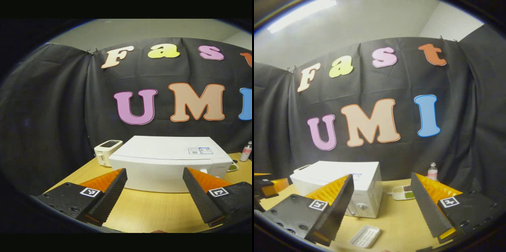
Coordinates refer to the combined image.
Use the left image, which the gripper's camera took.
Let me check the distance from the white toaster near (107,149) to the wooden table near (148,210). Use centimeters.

42 cm

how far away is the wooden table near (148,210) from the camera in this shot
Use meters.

0.30 m

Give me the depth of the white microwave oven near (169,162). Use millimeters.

290 mm

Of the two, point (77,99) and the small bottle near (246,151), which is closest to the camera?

the small bottle near (246,151)

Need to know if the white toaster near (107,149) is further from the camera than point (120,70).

no

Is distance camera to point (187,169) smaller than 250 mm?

yes

